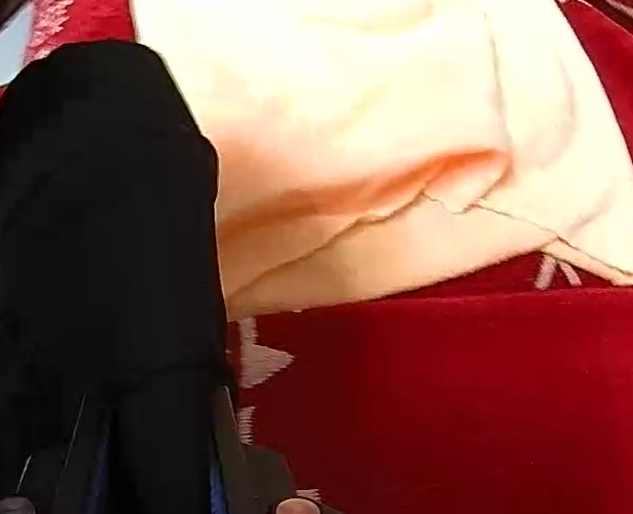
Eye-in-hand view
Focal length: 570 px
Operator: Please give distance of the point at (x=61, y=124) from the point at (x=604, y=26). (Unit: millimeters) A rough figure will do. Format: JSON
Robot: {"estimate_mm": 400}
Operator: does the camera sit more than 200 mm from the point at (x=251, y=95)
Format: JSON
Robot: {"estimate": true}
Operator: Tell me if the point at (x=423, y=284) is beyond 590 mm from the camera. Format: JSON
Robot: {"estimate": false}
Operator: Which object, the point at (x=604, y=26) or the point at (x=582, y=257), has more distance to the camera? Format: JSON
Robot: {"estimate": "point at (x=604, y=26)"}
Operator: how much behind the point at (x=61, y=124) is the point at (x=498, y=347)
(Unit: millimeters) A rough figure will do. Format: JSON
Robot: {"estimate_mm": 131}
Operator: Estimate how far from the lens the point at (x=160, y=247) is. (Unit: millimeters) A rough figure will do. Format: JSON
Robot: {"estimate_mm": 118}
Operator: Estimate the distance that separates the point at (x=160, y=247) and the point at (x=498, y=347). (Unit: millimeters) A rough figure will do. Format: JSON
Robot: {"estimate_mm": 188}
